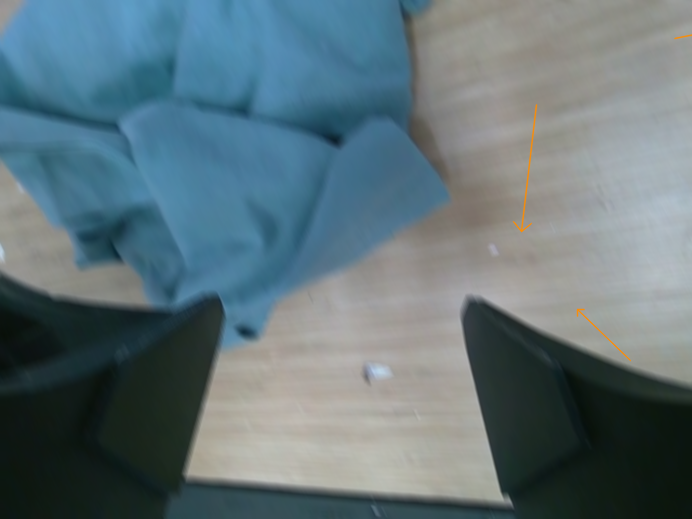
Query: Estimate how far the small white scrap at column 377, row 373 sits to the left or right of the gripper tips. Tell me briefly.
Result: Looks like 0.8 inches right.
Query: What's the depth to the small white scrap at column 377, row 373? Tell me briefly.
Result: It's roughly 10.4 inches from the lens.
